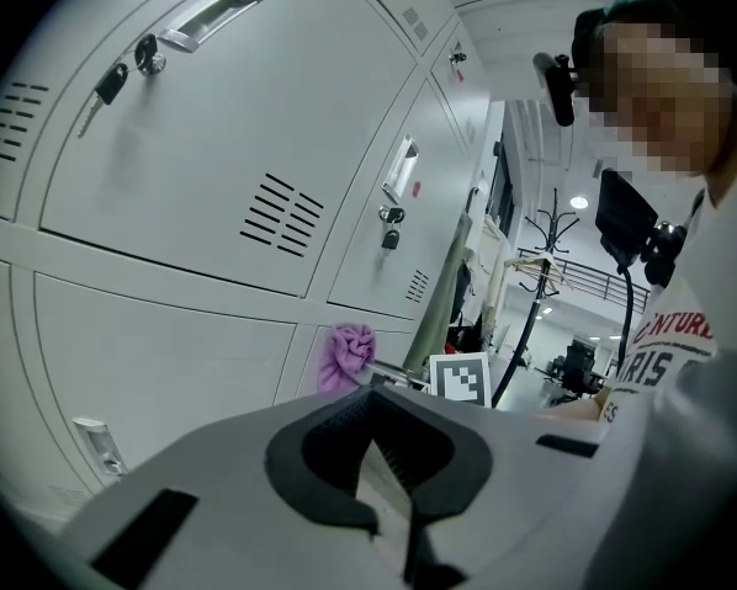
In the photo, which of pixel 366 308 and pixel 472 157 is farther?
pixel 472 157

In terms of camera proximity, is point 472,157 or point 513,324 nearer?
point 472,157

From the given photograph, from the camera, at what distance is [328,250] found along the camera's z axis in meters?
0.208

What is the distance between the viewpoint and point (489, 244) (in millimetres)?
1089

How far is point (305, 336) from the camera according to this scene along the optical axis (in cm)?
22.1

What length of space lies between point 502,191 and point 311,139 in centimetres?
510.7

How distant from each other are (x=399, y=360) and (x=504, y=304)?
21.140 feet

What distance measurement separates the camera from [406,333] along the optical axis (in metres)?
0.413

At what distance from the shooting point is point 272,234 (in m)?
0.160

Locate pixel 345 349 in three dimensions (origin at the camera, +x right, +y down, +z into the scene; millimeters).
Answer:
(-29, 69, 230)

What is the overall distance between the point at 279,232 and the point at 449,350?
143.7cm

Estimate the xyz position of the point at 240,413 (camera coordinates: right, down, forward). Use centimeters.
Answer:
(-15.8, 14.6, 18.1)

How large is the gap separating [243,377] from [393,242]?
23.9 cm

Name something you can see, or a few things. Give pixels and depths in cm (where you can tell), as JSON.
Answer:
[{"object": "locker doors", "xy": [210, 166]}, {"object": "cloth", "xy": [348, 355], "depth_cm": 23.0}]

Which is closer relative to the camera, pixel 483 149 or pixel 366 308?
pixel 366 308

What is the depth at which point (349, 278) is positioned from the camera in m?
0.244

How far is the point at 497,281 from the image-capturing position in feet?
3.477

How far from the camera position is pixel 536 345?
446.4 cm
